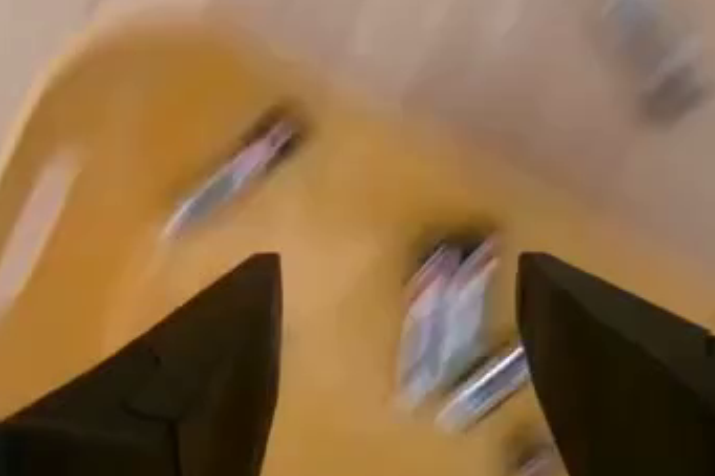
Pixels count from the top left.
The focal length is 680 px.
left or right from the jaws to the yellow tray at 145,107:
left
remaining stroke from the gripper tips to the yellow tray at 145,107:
12.7 cm
